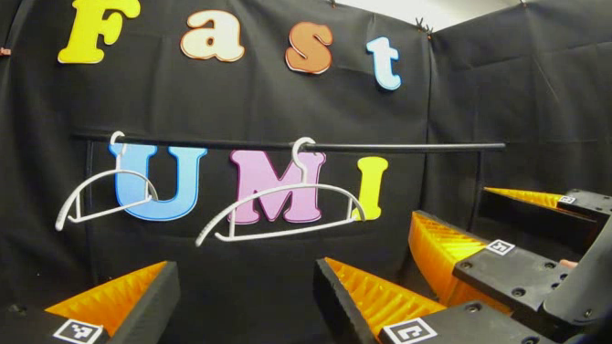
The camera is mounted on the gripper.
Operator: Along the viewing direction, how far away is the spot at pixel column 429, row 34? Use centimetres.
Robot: Somewhere near 132.9cm.
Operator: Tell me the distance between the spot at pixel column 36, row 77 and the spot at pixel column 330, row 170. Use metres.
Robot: It comes to 1.179m.
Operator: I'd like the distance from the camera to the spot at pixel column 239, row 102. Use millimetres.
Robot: About 988mm from the camera.
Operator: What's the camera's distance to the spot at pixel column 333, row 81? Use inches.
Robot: Estimated at 44.1in.
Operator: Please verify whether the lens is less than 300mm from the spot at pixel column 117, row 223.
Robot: no
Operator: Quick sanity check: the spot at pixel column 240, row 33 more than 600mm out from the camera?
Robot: yes
